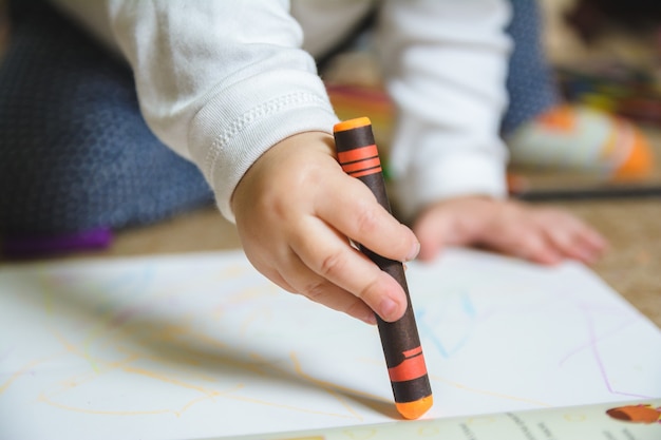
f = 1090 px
The estimated depth of the white and orange object near (x=582, y=144) from the camera is 79.4 cm.
Of pixel (x=575, y=87) and the crayon near (x=402, y=328), the more distant from the viewpoint is pixel (x=575, y=87).
In this image, the depth of pixel (x=485, y=187) is roughly 64.2 cm.
